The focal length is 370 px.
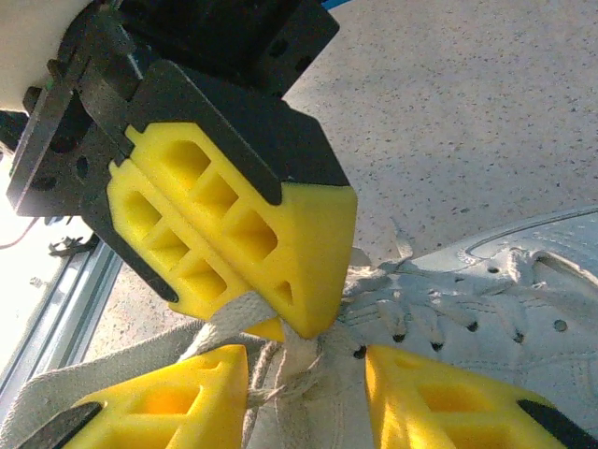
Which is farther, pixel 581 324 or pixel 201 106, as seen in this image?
pixel 581 324

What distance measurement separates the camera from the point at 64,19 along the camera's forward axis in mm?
98

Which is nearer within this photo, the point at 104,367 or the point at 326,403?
the point at 326,403

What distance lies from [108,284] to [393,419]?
32.9 centimetres

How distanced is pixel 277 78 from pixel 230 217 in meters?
0.06

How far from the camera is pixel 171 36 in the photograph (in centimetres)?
9.4

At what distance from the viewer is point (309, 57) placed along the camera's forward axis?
122 millimetres

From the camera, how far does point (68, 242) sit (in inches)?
15.25

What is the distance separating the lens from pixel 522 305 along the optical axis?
116 mm

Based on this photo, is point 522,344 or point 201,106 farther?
point 522,344

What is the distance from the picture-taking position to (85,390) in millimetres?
131

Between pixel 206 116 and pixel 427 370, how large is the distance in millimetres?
69

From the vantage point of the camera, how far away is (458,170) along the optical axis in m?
0.25

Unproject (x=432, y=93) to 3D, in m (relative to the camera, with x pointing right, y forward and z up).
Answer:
(0.113, 0.312, 0.116)

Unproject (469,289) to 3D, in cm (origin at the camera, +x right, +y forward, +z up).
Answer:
(5.8, 12.4, -2.1)

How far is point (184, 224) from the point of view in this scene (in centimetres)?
8.9

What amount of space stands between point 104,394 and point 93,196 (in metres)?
0.05

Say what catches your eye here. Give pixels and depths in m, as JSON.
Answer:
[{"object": "laced tongue", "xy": [308, 412], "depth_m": 0.106}]
